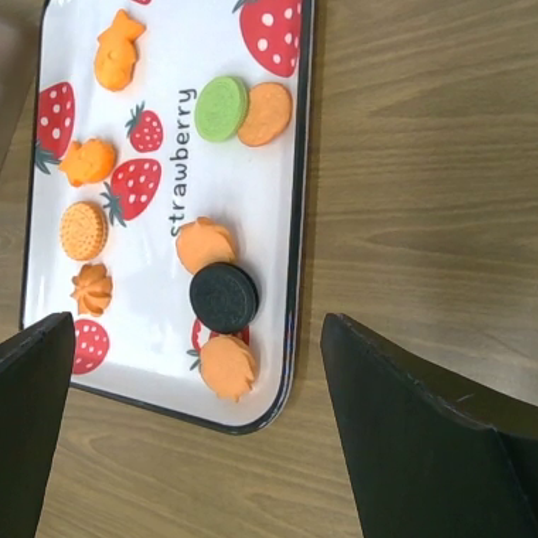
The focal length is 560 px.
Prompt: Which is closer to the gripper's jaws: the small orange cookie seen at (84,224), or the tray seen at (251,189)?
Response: Looks like the tray.

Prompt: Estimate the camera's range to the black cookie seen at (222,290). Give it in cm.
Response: Approximately 34.7 cm.

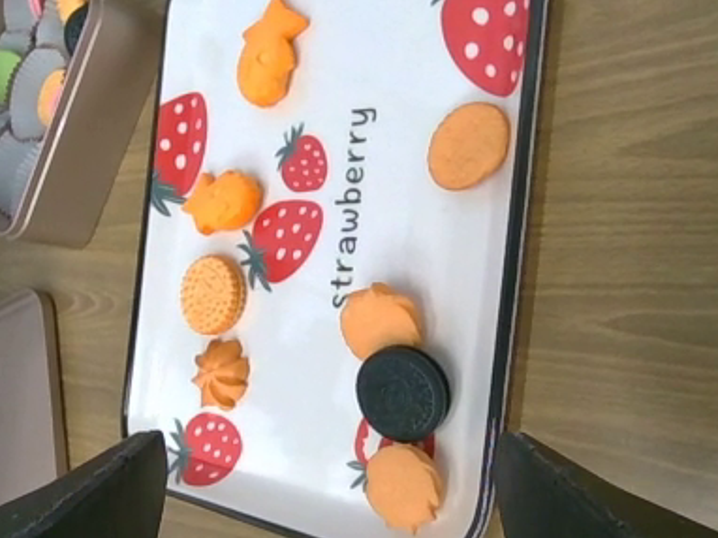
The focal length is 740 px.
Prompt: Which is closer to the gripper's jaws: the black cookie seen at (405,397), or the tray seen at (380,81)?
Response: Looks like the black cookie.

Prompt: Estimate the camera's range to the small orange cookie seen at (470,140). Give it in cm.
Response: Approximately 34.0 cm.

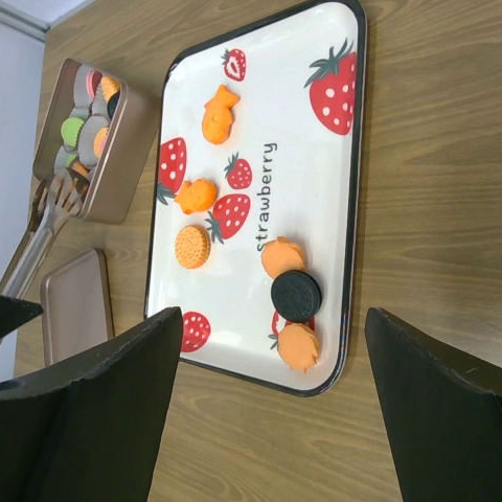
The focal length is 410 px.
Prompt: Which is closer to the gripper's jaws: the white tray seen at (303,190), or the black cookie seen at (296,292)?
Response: Looks like the black cookie.

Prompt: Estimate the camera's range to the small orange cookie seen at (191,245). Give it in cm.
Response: Approximately 44.6 cm.

